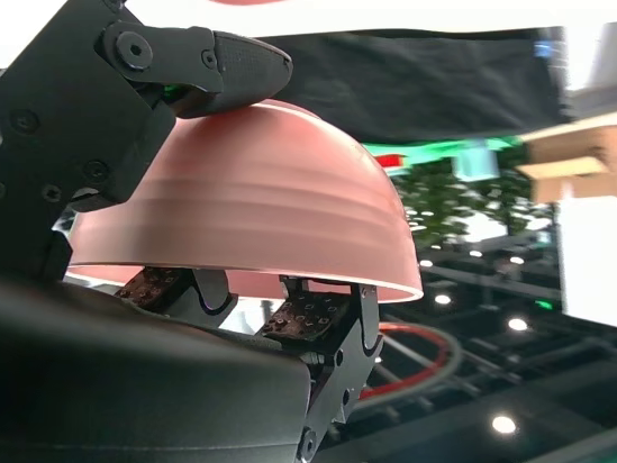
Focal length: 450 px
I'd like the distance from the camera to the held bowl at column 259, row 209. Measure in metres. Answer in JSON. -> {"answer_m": 0.11}
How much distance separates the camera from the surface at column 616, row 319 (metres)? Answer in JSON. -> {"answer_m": 2.25}
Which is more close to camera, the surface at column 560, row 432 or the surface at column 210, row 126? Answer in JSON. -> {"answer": "surface at column 210, row 126"}
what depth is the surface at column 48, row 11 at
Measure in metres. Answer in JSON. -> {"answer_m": 0.35}
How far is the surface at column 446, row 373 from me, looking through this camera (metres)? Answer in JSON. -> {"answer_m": 4.59}
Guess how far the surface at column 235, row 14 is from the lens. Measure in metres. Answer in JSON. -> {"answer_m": 0.42}
